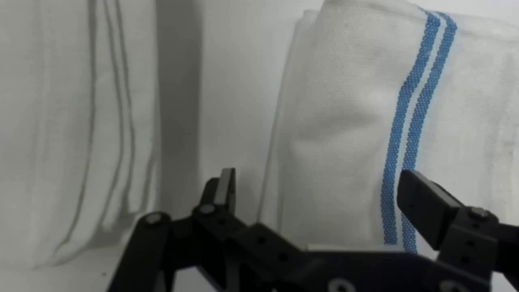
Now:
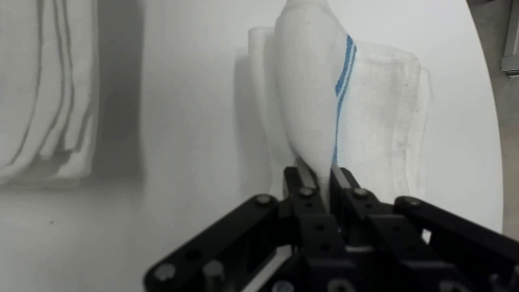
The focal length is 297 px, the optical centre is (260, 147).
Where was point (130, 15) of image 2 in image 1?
[186, 25]
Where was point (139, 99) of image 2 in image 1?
[198, 127]
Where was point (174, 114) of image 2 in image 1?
[237, 142]
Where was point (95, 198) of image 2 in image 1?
hidden
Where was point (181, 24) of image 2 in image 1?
[246, 33]
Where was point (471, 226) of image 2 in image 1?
on the gripper
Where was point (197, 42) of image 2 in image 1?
[263, 54]
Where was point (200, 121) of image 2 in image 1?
[267, 149]
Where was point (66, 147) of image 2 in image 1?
[131, 209]
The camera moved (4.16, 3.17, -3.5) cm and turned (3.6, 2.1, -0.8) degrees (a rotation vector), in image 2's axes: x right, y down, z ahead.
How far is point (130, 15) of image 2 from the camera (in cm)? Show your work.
Match in image 1: (186, 25)
Lens distortion: small
With the camera's turn undone = (186, 25) rotated by (-3.6, -2.1, 0.8) degrees = (178, 44)
Parallax in x = 178 − 130 = 48 px
Pixels from centre = 178 − 260 = -82 px
Depth = (focal length × move right − pixels from centre × move ahead) / parallax = (297 × 4.16 − (-82) × (-3.5)) / 48 = (1235.52 − 287) / 48 = 948.52 / 48 = 19.8 cm
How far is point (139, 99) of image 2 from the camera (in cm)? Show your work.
Match in image 1: (198, 127)
Lens distortion: small
With the camera's turn undone = (198, 127) rotated by (-3.6, -2.1, 0.8) degrees = (187, 145)
Parallax in x = 187 − 139 = 48 px
Pixels from centre = 187 − 260 = -73 px
Depth = (focal length × move right − pixels from centre × move ahead) / parallax = (297 × 4.16 − (-73) × (-3.5)) / 48 = (1235.52 − 255.5) / 48 = 980.02 / 48 = 20.4 cm
